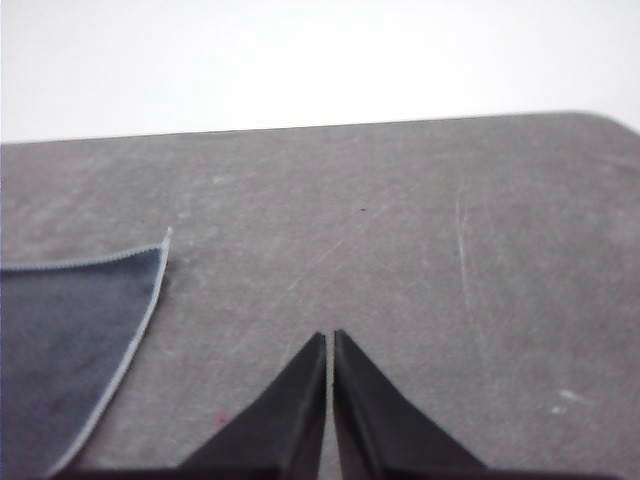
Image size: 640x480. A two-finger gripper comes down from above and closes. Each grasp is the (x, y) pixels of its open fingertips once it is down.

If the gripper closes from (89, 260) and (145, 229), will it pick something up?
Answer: No

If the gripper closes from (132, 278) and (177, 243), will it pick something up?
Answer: Yes

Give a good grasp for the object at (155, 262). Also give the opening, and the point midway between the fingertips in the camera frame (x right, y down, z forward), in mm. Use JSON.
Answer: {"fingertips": [[122, 276], [182, 242]], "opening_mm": 61, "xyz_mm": [-150, 17, 391]}

